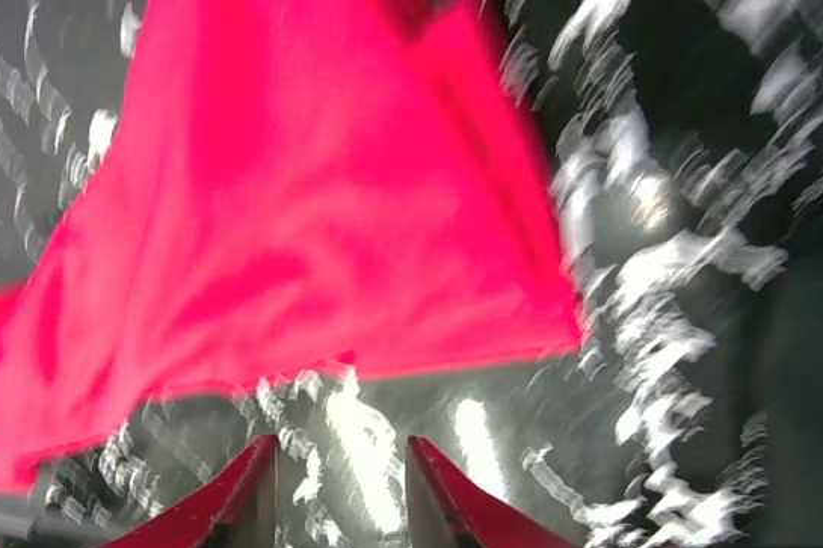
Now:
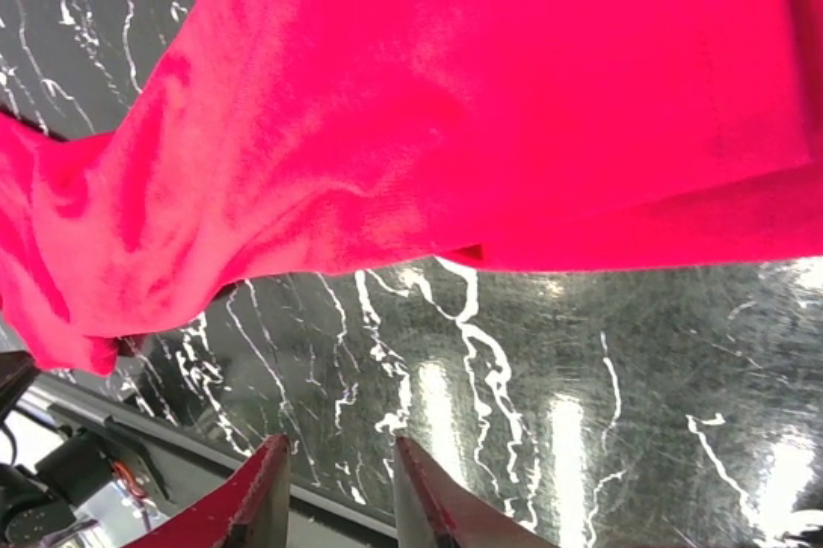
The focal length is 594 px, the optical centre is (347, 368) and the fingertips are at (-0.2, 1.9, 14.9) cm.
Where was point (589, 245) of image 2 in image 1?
[431, 346]
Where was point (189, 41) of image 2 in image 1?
[79, 225]
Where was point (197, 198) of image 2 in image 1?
[107, 338]
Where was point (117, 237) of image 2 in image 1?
[32, 374]
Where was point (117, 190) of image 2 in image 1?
[29, 340]
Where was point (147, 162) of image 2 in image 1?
[53, 318]
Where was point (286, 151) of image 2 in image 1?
[185, 299]
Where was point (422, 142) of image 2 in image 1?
[298, 286]
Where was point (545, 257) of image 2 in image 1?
[402, 356]
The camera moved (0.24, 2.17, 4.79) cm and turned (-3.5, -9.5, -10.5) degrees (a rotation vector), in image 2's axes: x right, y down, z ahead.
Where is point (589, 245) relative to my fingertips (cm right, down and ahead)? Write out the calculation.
Same point in image 1: (431, 346)
Lens distortion: small
With the camera's turn undone = (431, 346) rotated by (3.5, 9.5, 10.5) degrees = (541, 334)
Parallax in y = 334 - 245 = 89 px
Pixels from centre = 334 - 368 = -34 px
Depth = (focal length * move down - pixels from centre * move ahead) / parallax = (594 * 2.17 - (-34) * 4.79) / 89 = (1288.98 - (-162.86)) / 89 = 1451.84 / 89 = 16.3 cm
Right of the camera = (x - centre x) * depth / focal length = (589 - 347) * 16.3 / 594 = 6.6 cm
Down from the camera = (y - centre y) * depth / focal length = (245 - 368) * 16.3 / 594 = -3.4 cm
From the fingertips = (right, down, depth) - fingertips = (6.6, -3.4, 16.3) - (-0.2, 1.9, 14.9) = (6.8, -5.3, 1.4) cm
Between the fingers? no
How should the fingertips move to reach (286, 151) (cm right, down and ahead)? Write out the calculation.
Same point in image 1: (185, 299)
Lens distortion: small
With the camera's turn undone = (185, 299) rotated by (3.5, 9.5, 10.5) degrees = (304, 245)
Parallax in y = 245 - 151 = 94 px
Pixels from centre = 245 - 368 = -123 px
Depth = (focal length * move down - pixels from centre * move ahead) / parallax = (594 * 2.17 - (-123) * 4.79) / 94 = (1288.98 - (-589.17)) / 94 = 1878.15 / 94 = 20.0 cm
Right of the camera = (x - centre x) * depth / focal length = (286 - 347) * 20.0 / 594 = -2.1 cm
Down from the camera = (y - centre y) * depth / focal length = (151 - 368) * 20.0 / 594 = -7.3 cm
From the fingertips = (right, down, depth) - fingertips = (-2.1, -7.3, 20.0) - (-0.2, 1.9, 14.9) = (-1.9, -9.2, 5.1) cm
Between the fingers? no
